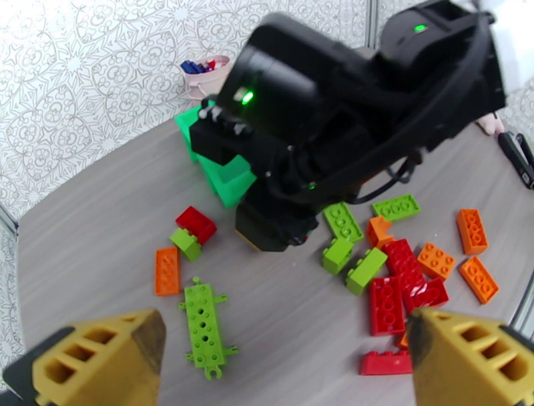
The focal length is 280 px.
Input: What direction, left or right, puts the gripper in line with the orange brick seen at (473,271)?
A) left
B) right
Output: B
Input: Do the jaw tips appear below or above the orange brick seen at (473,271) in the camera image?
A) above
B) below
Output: B
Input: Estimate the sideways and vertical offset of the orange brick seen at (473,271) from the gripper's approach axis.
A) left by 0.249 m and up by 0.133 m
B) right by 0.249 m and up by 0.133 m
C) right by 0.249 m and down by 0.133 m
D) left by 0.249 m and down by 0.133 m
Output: C
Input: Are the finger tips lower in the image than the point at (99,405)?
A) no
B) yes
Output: A
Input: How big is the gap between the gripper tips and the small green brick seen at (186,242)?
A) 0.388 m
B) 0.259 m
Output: B
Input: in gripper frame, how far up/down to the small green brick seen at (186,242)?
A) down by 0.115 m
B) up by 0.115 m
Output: A
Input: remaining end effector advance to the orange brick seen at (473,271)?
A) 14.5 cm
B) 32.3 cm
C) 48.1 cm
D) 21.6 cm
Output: A
